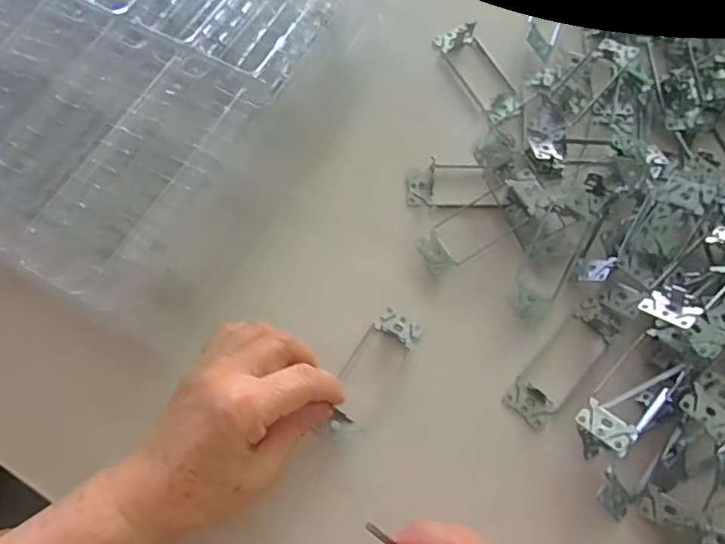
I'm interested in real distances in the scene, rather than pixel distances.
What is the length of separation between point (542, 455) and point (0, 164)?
0.409 m

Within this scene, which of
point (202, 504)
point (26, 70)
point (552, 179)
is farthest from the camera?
point (552, 179)

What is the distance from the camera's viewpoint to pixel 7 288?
1.293 ft

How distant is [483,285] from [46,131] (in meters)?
0.320

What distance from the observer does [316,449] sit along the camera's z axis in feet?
1.205

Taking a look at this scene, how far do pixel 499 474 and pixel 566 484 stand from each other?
0.045 meters

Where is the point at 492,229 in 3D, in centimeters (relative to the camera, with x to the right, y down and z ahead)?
(10.1, -3.3, 40.8)

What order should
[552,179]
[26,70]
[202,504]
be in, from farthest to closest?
[552,179] > [26,70] > [202,504]

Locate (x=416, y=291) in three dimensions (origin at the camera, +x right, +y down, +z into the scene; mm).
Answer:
(41, 15, 401)

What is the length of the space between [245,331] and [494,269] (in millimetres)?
189

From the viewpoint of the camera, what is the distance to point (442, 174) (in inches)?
16.71

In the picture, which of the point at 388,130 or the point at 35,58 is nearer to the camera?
the point at 35,58

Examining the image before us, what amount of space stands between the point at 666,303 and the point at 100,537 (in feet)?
1.212

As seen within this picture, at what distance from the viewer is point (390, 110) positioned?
0.447 meters

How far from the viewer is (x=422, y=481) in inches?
14.05

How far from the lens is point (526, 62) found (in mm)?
469

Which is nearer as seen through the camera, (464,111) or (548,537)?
(548,537)

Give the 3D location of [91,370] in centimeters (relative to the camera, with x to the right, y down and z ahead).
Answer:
(-19.7, 7.2, 38.2)

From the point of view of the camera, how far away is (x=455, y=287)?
0.399m

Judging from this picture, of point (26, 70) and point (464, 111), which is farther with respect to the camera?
point (464, 111)

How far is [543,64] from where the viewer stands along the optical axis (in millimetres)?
466

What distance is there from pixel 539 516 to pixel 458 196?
0.241 meters

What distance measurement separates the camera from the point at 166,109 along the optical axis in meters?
0.351
